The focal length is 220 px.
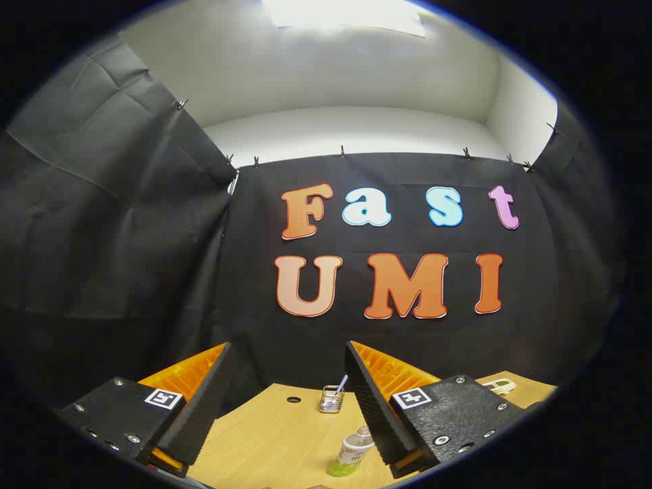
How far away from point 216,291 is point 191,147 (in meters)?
0.831

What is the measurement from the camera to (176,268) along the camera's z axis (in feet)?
2.373

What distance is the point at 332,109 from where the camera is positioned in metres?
1.973

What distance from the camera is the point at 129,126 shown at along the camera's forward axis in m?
0.444

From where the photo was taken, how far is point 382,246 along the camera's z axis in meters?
0.922

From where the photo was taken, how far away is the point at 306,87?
5.749ft

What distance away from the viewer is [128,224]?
1.651 ft

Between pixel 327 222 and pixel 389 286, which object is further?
pixel 327 222

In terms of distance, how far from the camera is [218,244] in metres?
1.014

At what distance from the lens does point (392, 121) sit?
1.792 meters

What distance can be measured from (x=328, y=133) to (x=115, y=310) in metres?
2.049

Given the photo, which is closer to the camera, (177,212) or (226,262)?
(177,212)

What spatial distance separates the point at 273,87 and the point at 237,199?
1709 mm

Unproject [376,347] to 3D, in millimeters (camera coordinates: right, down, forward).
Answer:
(210, 449, 762)

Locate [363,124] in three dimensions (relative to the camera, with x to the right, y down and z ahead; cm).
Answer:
(39.3, -128.9, 179.8)

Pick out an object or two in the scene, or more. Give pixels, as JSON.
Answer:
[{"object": "small glass cup", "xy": [331, 399]}]

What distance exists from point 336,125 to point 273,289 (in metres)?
1.781

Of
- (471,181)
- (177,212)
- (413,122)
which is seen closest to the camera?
(177,212)
